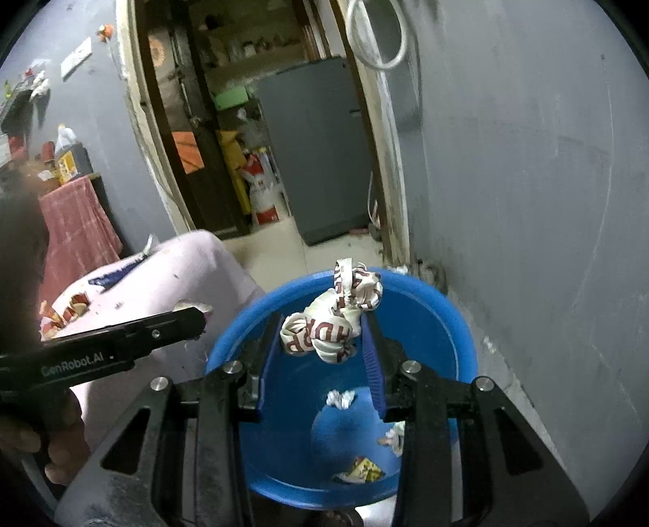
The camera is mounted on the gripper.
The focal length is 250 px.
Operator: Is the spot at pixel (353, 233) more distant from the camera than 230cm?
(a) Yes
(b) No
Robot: (b) No
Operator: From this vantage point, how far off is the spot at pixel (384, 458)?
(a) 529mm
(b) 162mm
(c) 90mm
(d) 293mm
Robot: (d) 293mm
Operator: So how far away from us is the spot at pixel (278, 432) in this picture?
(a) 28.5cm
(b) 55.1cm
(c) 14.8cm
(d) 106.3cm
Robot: (a) 28.5cm
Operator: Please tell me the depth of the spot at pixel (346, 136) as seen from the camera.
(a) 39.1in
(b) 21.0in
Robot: (a) 39.1in
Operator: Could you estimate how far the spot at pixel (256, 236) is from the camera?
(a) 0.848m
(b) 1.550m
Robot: (b) 1.550m
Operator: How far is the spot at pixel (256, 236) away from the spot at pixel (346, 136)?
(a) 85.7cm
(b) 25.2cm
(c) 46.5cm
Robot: (a) 85.7cm
